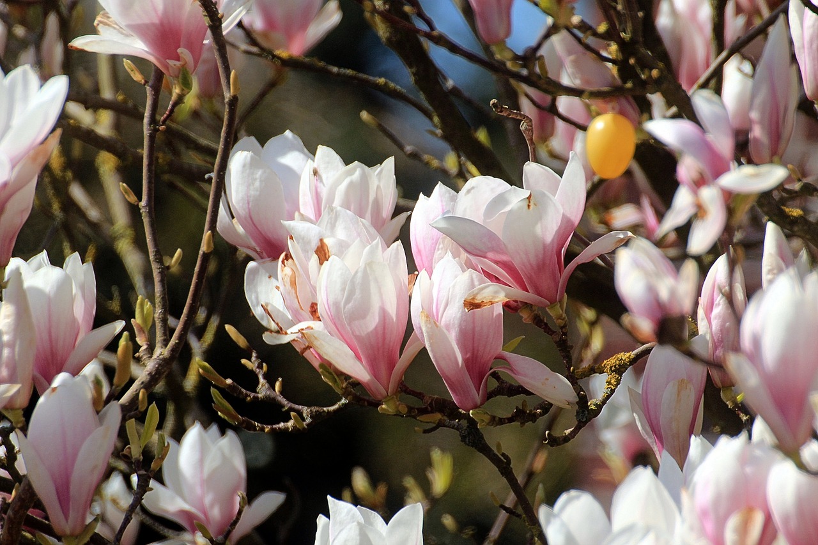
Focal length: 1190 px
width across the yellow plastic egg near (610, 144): 46 millimetres
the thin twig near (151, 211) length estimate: 244 millimetres
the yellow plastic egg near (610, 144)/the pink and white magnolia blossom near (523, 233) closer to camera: the pink and white magnolia blossom
